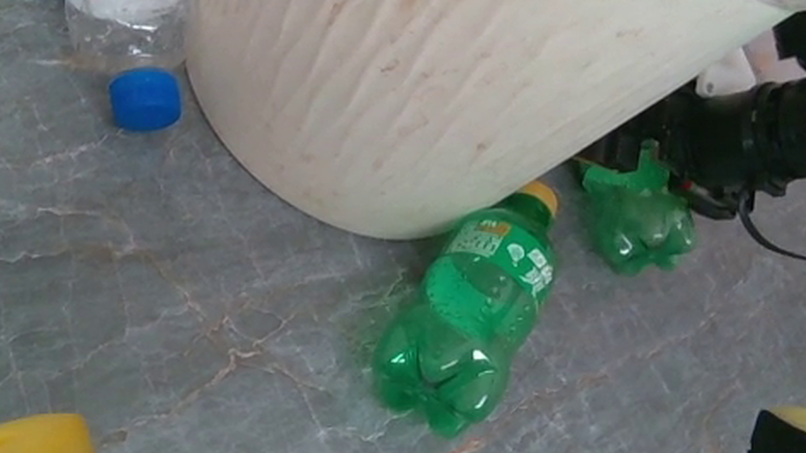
- If a wiper moved rightward across the whole photo, which would it pass later, the green bottle located at [444, 352] or the blue cap located at [146, 96]?
- The green bottle.
- If the green bottle located at [444, 352] stays put and the blue cap located at [146, 96] is nudged sideways toward it, is the blue cap located at [146, 96] nudged left or right?
- Right.
